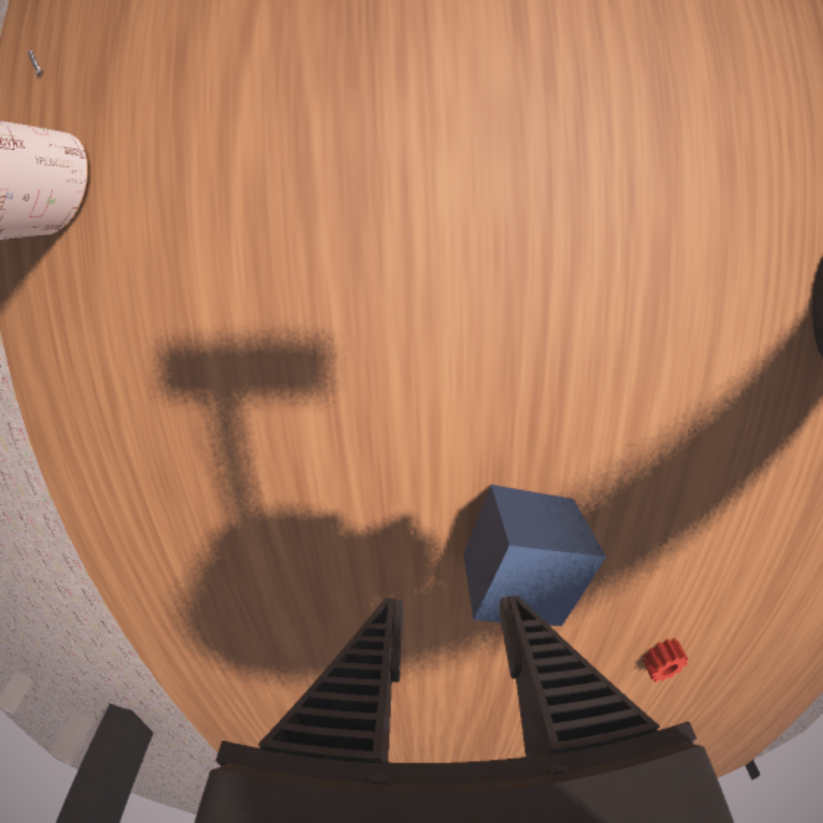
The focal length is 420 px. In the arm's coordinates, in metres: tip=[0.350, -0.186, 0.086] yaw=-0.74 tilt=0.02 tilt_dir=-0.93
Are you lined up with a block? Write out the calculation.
Block: pixel (529, 554)
Where the gripper would land: (436, 467)
Error right in the picture ≈ 0.036 m
Error up in the picture ≈ -0.016 m
Picture right, in the arm's axes = (cos(yaw), sin(yaw)) = (cos(-0.74), sin(-0.74)) = (0.738, -0.674)
Picture up, in the arm's axes = (-sin(yaw), cos(yaw)) = (0.674, 0.738)
Move = error right * picture right + error up * picture up = 0.036 * (0.738, -0.674) + (-0.016) * (0.674, 0.738) = (0.016, -0.036) m
Goal = tip + move = (0.350, -0.186) + (0.016, -0.036) = (0.366, -0.222) m
Length of the move = sqrt(0.016^2 + (-0.036)^2) = 0.039 m
Lined up (within 0.02 m)? 0.039 >= 0.02, so no
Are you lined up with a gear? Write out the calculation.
Gear: pixel (665, 659)
Where the gripper would land: (436, 467)
Error right in the picture ≈ 0.181 m
Error up in the picture ≈ -0.170 m
Picture right, in the arm's axes = (cos(yaw), sin(yaw)) = (cos(-0.74), sin(-0.74)) = (0.738, -0.674)
Picture up, in the arm's axes = (-sin(yaw), cos(yaw)) = (0.674, 0.738)
Move = error right * picture right + error up * picture up = 0.181 * (0.738, -0.674) + (-0.170) * (0.674, 0.738) = (0.019, -0.247) m
Goal = tip + move = (0.350, -0.186) + (0.019, -0.247) = (0.369, -0.433) m
Length of the move = sqrt(0.019^2 + (-0.247)^2) = 0.248 m
Lined up (within 0.02 m)? 0.248 >= 0.02, so no
